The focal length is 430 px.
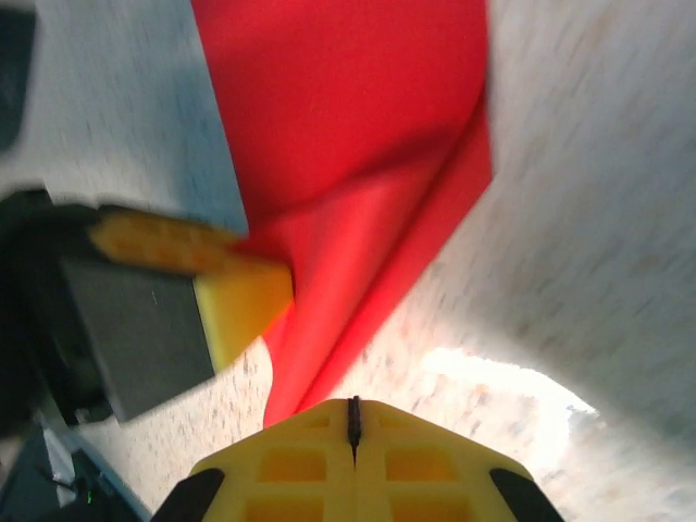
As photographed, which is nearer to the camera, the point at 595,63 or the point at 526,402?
the point at 595,63

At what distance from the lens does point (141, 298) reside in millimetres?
116

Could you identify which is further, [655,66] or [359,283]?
[359,283]

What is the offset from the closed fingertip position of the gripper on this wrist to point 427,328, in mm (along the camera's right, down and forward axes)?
(21, -17, 27)

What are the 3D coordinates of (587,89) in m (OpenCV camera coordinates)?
(0.047, -0.035, 0.083)

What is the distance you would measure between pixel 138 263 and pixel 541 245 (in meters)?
0.104

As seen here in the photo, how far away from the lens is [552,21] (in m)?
0.085

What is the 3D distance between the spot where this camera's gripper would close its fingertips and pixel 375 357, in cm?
4.5

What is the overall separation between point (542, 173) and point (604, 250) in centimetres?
2.1

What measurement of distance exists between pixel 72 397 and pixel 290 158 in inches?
4.15

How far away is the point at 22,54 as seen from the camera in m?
0.118

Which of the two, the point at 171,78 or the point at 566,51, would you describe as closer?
the point at 566,51

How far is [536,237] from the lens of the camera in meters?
0.095

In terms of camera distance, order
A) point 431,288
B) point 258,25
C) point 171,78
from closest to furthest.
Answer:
point 431,288
point 258,25
point 171,78

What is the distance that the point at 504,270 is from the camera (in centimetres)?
10.2

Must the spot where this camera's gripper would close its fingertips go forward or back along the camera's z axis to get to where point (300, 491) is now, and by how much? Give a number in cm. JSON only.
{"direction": "back", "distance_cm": 3.5}

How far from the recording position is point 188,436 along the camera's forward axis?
0.844 feet

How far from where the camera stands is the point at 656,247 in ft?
0.264

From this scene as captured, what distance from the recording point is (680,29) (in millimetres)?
72

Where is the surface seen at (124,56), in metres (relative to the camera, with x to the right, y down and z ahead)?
(-0.117, -0.109, 0.219)

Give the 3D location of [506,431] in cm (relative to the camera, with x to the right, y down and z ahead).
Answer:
(4.1, 4.3, 11.0)

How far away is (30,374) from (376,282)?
0.105m

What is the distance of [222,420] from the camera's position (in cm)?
22.1

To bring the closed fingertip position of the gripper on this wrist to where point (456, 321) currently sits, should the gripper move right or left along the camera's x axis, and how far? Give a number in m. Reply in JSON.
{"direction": "right", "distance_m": 0.027}

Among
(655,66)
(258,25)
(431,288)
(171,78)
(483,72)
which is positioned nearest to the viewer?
(655,66)

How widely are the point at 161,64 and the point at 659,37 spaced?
19.3cm
